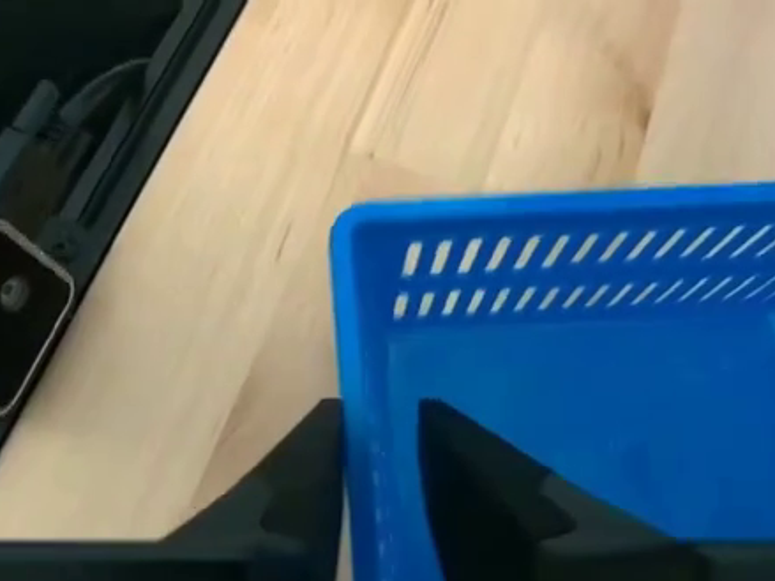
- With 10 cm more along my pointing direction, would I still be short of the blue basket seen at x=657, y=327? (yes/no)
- No.
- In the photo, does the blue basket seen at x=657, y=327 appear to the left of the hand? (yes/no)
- No.
